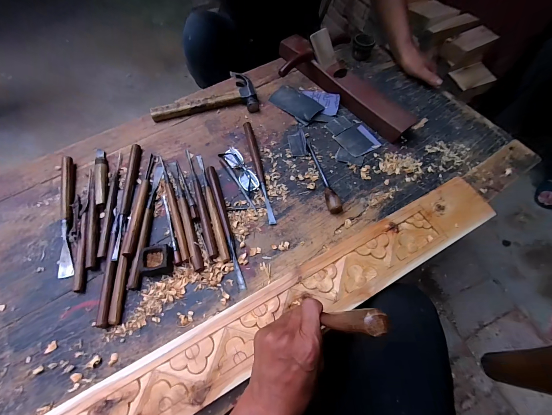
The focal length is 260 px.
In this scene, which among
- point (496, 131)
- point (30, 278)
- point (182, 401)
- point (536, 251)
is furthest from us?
point (536, 251)

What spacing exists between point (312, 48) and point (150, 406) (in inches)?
30.06

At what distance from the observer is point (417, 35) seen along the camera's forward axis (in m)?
1.111

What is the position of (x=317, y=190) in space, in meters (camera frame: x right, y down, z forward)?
(0.085, -0.034, 0.546)

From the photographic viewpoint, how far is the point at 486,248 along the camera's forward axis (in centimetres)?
95.8

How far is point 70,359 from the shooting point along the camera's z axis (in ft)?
1.342

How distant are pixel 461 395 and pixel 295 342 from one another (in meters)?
0.855

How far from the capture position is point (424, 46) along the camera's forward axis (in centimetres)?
108.8

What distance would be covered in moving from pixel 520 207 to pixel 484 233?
214 mm

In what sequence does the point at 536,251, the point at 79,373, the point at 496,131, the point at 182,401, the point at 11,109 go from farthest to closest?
1. the point at 11,109
2. the point at 536,251
3. the point at 496,131
4. the point at 79,373
5. the point at 182,401

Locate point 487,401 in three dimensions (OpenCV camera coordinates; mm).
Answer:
(612, 560, 766)

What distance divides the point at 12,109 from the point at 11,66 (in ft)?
0.839

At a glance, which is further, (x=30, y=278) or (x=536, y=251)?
(x=536, y=251)

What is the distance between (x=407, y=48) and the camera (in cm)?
68.6

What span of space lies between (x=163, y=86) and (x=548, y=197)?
1.804 meters

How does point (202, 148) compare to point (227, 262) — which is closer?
point (227, 262)

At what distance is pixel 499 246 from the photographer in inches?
37.94

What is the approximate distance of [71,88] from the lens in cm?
133.6

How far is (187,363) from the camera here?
379 mm

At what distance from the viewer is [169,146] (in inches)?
23.26

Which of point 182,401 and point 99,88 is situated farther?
point 99,88

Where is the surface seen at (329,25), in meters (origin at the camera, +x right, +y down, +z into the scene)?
(0.338, -1.155, 1.685)

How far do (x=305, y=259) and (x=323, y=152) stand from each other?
250 mm
